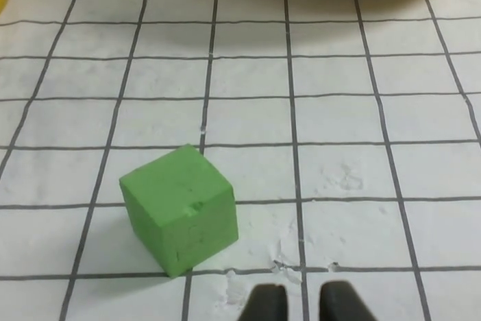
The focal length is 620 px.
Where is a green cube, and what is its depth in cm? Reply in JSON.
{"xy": [179, 197], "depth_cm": 22.1}
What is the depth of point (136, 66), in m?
0.344
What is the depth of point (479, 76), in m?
0.333
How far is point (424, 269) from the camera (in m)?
0.242
